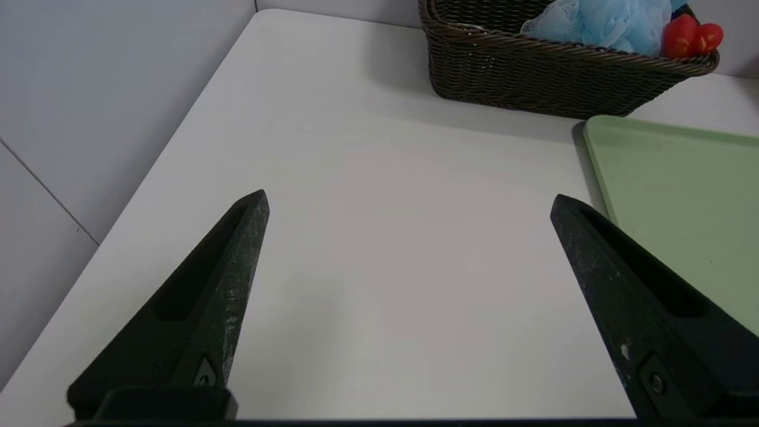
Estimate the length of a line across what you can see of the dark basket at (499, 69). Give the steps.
Physical size ≈ 25.5 cm
Opposite edges: (427, 39), (688, 77)
Apparent size = sqrt((688 - 427)^2 + (77 - 39)^2) = 264 px
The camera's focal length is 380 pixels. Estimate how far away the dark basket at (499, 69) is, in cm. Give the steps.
Distance from the camera = focal length * physical size / apparent size = 380 * 25.5 / 264 = 36.7 cm
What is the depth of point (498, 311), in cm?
29.0
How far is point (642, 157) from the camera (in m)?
0.414
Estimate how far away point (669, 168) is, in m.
0.406
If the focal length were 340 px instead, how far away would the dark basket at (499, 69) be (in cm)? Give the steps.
Distance from the camera = focal length * physical size / apparent size = 340 * 25.5 / 264 = 32.8 cm
